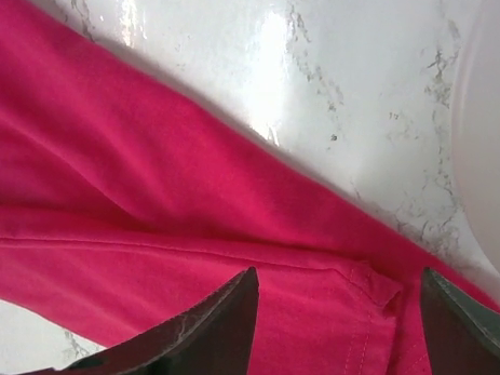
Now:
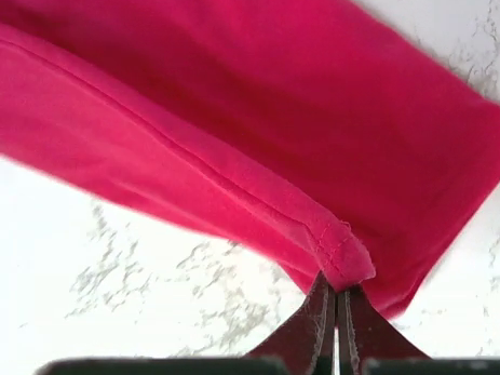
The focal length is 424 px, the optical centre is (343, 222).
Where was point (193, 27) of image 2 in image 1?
[107, 186]
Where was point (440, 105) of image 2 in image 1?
[387, 268]
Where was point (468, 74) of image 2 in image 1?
[421, 230]
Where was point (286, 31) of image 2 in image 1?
[202, 190]
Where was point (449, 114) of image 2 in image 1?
[400, 277]
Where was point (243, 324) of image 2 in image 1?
out of view
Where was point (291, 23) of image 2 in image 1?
[205, 181]
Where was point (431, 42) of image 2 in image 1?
[372, 195]
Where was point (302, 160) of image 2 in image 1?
hidden
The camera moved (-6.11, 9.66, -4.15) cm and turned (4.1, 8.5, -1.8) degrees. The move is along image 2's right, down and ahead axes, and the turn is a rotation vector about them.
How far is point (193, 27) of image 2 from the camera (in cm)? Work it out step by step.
In image 1: (107, 186)
Lens distortion: small
Corrected for the turn = (107, 186) rotated by (-4.1, -8.5, 1.8) degrees = (19, 205)
Shift in y = 205 - 27 = 178 px
Pixels from centre = 205 - 222 = -17 px
Depth = (focal length * move down - pixels from centre * move ahead) / shift = (424 * 9.66 - (-17) * (-4.15)) / 178 = (4095.84 - 70.55) / 178 = 4025.29 / 178 = 22.6 cm
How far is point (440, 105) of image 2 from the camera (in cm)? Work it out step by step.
In image 1: (387, 268)
Lens distortion: small
Corrected for the turn = (387, 268) rotated by (-4.1, -8.5, 1.8) degrees = (322, 299)
Shift in y = 299 - 105 = 194 px
Pixels from centre = 299 - 222 = 77 px
Depth = (focal length * move down - pixels from centre * move ahead) / shift = (424 * 9.66 - 77 * (-4.15)) / 194 = (4095.84 - (-319.55)) / 194 = 4415.39 / 194 = 22.8 cm
